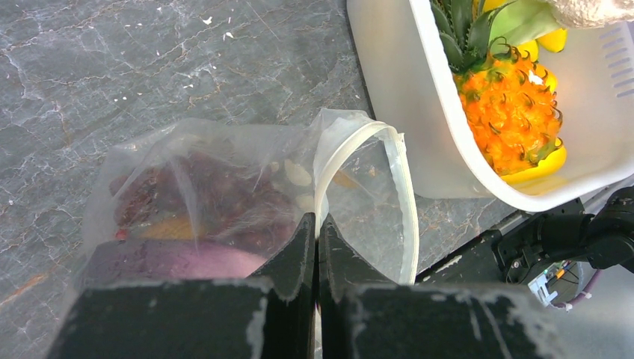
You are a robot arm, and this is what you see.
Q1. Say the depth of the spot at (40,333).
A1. 25.0 centimetres

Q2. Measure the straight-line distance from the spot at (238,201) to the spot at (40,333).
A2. 18.1 centimetres

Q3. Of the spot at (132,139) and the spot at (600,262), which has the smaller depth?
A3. The spot at (132,139)

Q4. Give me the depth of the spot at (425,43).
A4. 24.6 centimetres

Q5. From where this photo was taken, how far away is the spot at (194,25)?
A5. 33.0 centimetres

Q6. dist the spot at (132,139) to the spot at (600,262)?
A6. 52.5 centimetres

